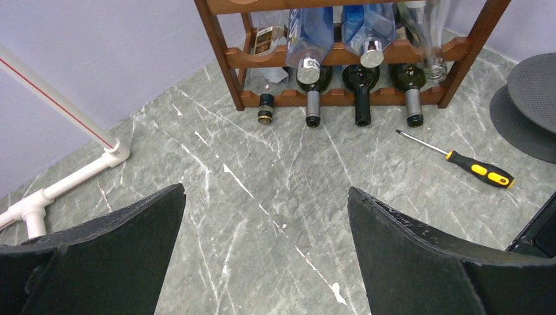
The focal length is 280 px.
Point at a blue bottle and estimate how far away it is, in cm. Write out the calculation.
Location: (311, 21)
Opposite edges: (288, 42), (331, 46)
Size in pixels = √((331 - 288)² + (46 - 42)²) = 43 px
True size ≈ 6.9 cm
Distance = focal length · true size / size in pixels = 280 · 6.9 / 43 = 44.9 cm
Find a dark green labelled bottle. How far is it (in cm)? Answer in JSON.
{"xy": [313, 100], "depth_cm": 55.9}
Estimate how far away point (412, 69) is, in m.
0.538
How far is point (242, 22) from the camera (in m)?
0.715
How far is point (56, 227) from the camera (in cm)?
54.4
